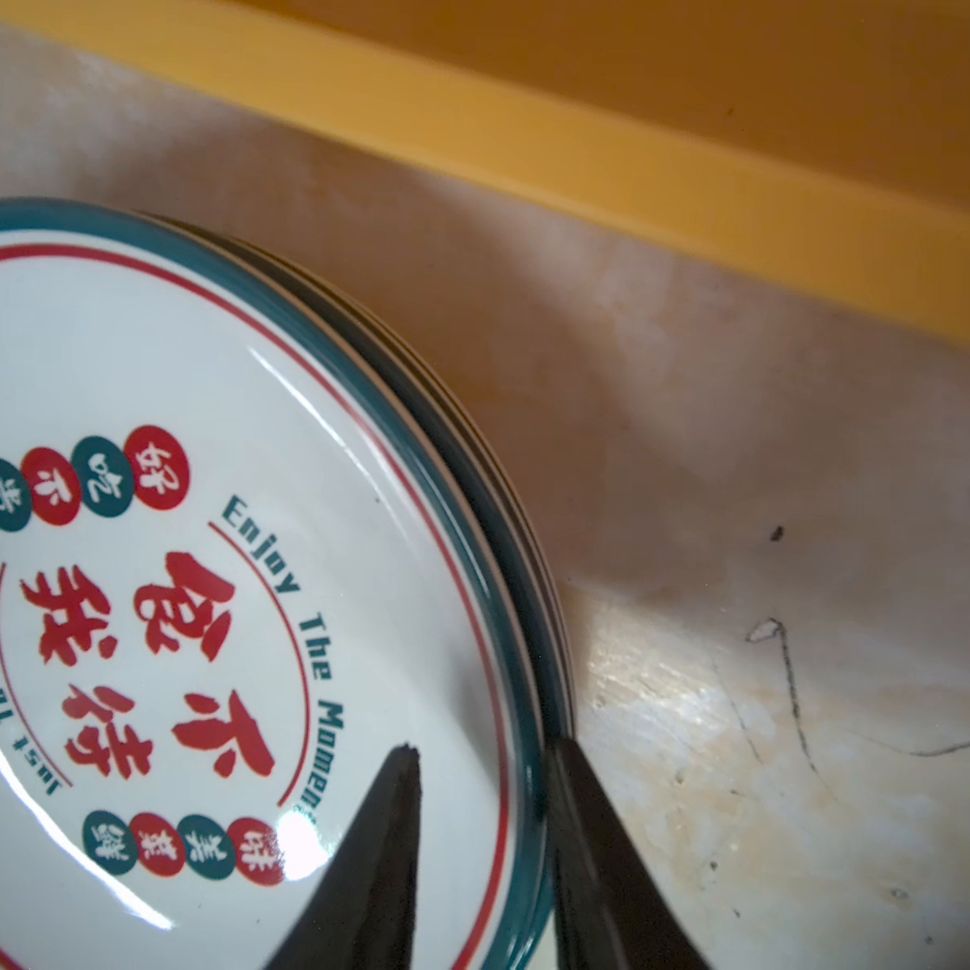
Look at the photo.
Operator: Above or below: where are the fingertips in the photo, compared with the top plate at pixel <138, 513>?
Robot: Below
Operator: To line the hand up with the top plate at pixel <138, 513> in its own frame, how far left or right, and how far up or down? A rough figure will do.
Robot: Left 8cm; up 2cm
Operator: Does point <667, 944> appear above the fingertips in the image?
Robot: No
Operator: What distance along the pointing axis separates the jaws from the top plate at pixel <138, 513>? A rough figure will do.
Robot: Approx. 4cm
